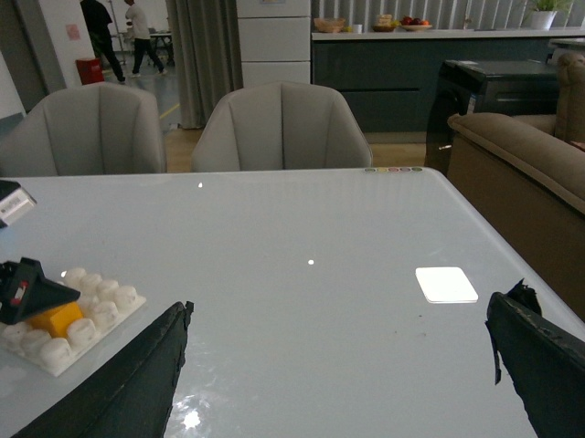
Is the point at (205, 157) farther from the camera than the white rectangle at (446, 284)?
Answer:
Yes.
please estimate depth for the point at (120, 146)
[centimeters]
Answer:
Roughly 98.3 centimeters.
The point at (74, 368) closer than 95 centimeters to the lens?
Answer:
Yes.
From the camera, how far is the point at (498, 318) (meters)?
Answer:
Roughly 0.094 meters.
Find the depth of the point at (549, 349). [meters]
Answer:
Roughly 0.077 meters.
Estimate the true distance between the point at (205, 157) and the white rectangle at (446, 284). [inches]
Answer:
Roughly 25.6 inches.
